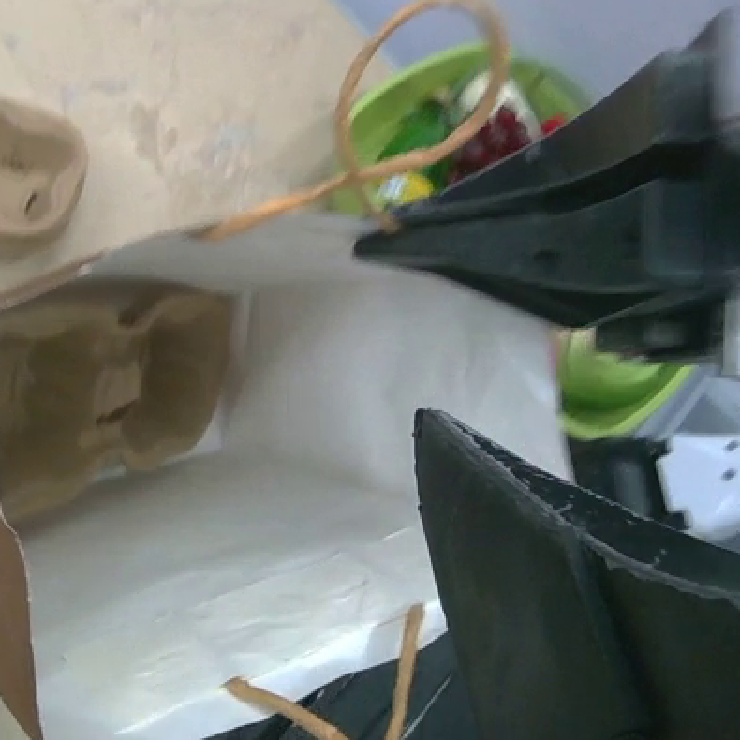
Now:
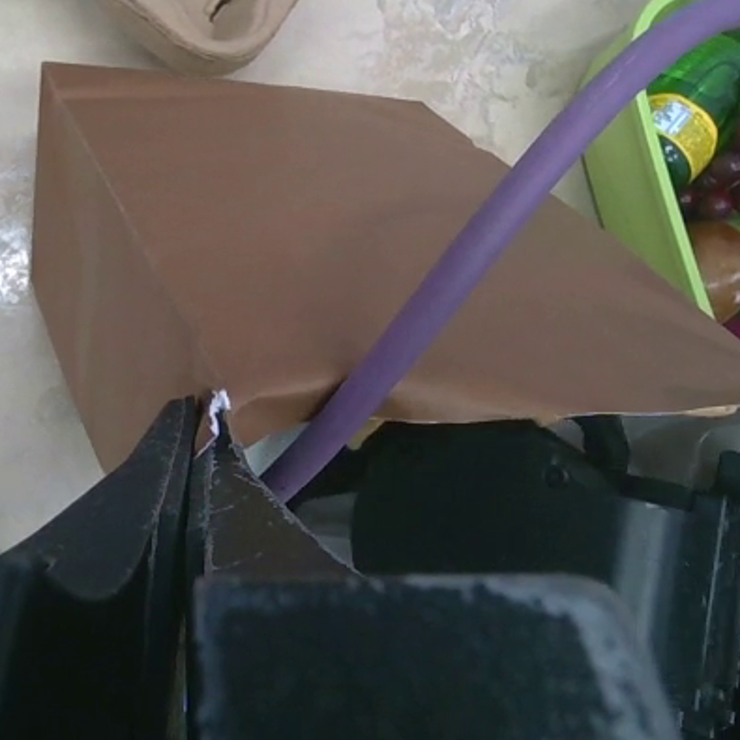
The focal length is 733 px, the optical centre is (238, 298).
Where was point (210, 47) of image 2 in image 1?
[24, 231]
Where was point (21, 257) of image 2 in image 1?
out of view
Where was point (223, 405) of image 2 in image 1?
moved
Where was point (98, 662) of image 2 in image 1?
on the gripper
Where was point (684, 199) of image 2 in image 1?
hidden
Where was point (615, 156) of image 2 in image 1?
hidden
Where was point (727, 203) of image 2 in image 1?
hidden
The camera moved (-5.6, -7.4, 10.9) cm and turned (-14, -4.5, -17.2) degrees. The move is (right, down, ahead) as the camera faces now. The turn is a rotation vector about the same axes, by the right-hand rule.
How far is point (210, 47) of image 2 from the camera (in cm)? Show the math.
In image 1: (24, 231)
Lens distortion: small
With the camera's turn undone = (24, 231) rotated by (14, 4.5, 17.2) degrees = (131, -8)
Shift in x = 131 - 210 = -79 px
Pixels from centre = 131 - 238 = -107 px
Depth = (focal length × move right - pixels from centre × move ahead) / shift = (733 × (-5.6) - (-107) × 10.9) / (-79) = (-4104.8 - (-1166.3)) / (-79) = -2938.5 / (-79) = 37.2 cm
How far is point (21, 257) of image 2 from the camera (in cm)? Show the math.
In image 1: out of view, so can't triangulate
Depth ≈ 40.0 cm
